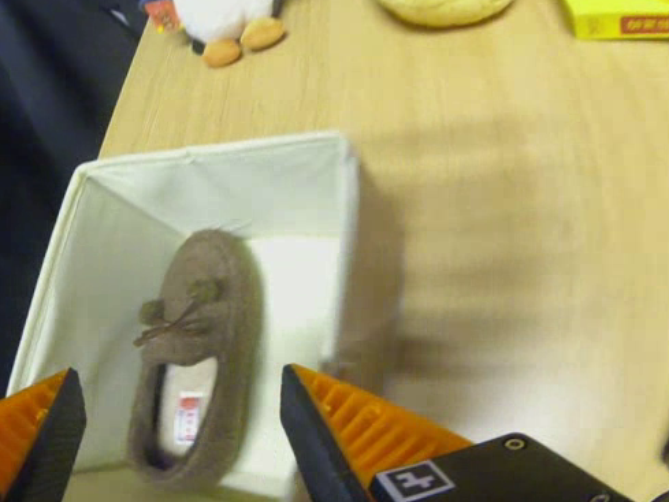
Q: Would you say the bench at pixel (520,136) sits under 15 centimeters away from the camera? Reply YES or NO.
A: NO
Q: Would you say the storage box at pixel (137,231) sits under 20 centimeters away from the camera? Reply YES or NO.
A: NO
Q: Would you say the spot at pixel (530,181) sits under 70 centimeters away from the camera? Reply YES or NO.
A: YES
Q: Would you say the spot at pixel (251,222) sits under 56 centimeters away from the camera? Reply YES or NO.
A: YES
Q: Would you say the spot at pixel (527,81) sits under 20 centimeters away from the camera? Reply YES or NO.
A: NO
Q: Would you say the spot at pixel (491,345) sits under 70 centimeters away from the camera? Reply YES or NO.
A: YES
